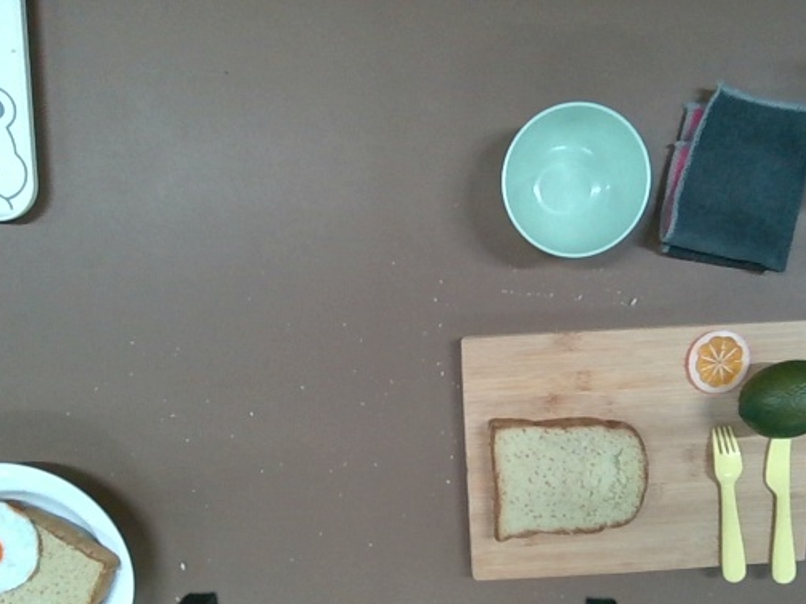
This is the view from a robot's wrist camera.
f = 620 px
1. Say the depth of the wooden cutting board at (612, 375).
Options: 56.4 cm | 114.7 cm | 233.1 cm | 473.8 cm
56.4 cm
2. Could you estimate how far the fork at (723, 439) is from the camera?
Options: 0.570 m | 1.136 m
0.570 m
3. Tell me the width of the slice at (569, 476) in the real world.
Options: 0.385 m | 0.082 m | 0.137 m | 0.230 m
0.137 m
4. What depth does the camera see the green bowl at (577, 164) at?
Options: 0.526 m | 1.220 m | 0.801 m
0.526 m
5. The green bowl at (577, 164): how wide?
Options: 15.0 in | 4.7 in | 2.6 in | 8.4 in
4.7 in
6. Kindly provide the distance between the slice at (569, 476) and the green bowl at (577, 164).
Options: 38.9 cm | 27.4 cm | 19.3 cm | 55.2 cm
27.4 cm
